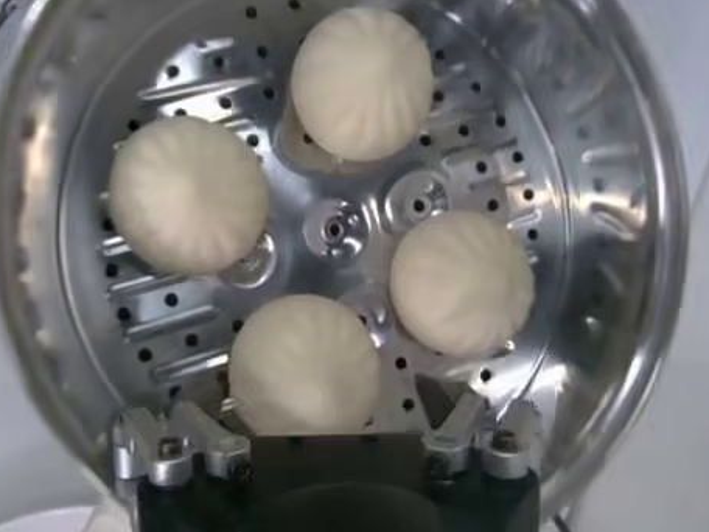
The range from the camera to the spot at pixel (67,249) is 231 millimeters.
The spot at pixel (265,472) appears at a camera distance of 142 millimeters.
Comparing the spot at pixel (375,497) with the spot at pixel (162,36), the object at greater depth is the spot at pixel (162,36).
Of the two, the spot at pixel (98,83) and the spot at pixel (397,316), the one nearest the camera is the spot at pixel (98,83).
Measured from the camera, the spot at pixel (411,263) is 261 millimeters away.
